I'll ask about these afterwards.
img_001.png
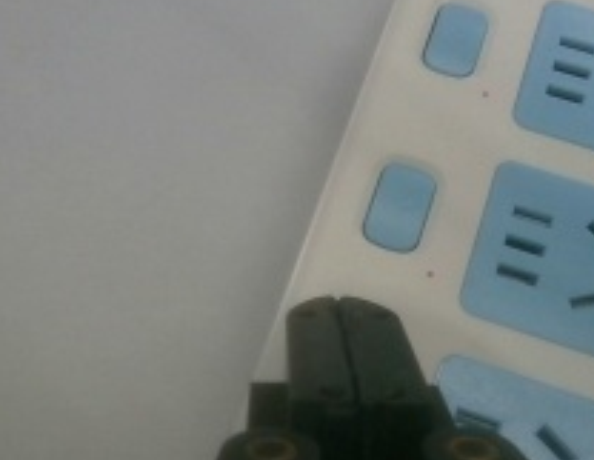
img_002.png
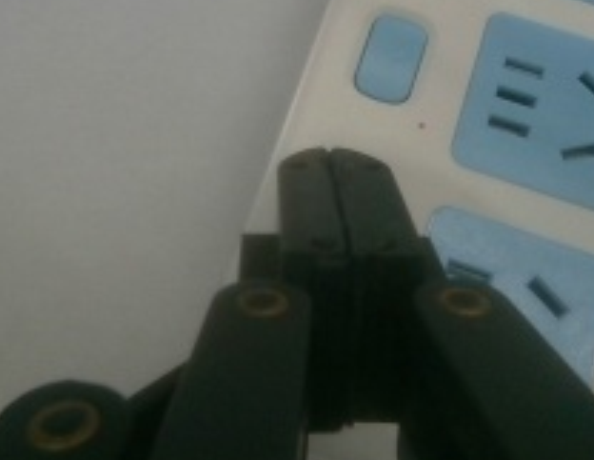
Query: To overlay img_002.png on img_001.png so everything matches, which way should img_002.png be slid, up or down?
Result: down
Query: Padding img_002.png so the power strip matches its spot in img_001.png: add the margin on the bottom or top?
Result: top
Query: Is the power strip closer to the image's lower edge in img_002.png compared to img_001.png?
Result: no
